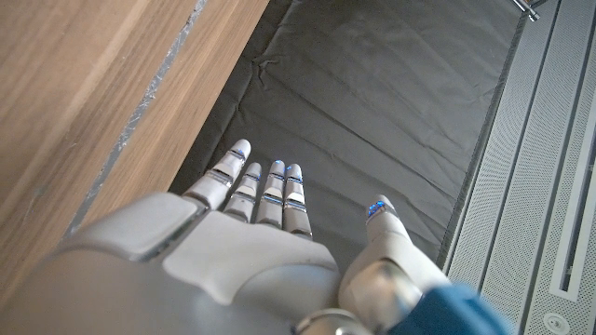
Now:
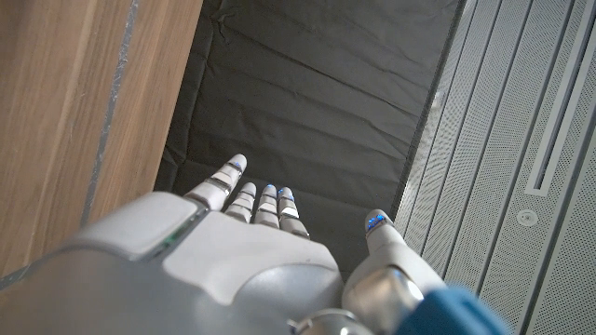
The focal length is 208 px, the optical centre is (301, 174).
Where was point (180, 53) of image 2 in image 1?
[212, 92]
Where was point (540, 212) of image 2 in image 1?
[571, 320]
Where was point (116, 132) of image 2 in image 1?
[110, 191]
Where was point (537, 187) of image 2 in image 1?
[564, 289]
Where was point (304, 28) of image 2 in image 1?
[348, 89]
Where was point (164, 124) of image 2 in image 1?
[172, 171]
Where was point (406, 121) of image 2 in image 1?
[443, 202]
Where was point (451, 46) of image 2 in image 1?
[486, 132]
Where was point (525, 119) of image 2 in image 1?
[539, 210]
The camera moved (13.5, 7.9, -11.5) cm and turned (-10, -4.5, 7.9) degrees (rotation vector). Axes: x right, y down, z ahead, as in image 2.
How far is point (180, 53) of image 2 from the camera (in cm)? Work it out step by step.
Match in image 1: (212, 92)
Lens distortion: small, but non-square pixels can throw off triangulation
Depth by eye ≈ 55.9 cm
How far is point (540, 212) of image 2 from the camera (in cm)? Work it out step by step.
Match in image 1: (571, 320)
Lens distortion: small, but non-square pixels can throw off triangulation
Depth by eye ≈ 93.1 cm
